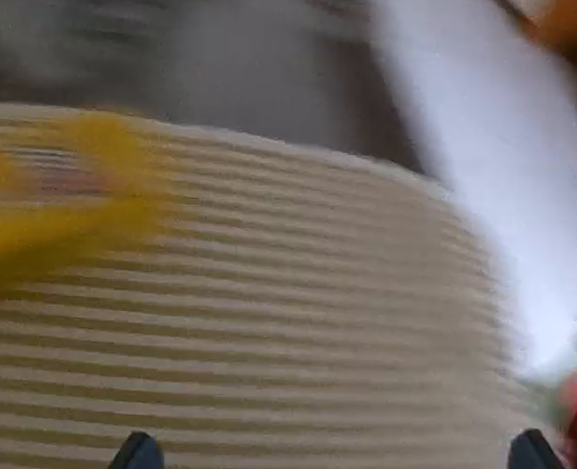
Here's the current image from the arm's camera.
How far away does the spot at pixel (24, 283) sit from the point where this was shot? (Unit: inches)

8.9

Along the viewing direction, how far away is the spot at pixel (526, 209)? (Unit: inches)

61.8

Depth of the spot at pixel (85, 273) from the viewer? (Unit: inches)

9.4

Work out how far the spot at pixel (6, 316) is from the camera's viewpoint. (Unit: inches)

8.5

Please tell me the depth of the spot at pixel (414, 157) as seen from the camera. (Unit: inches)

13.7

How far from the camera would you say the spot at pixel (162, 308) is? (Unit: inches)

9.4

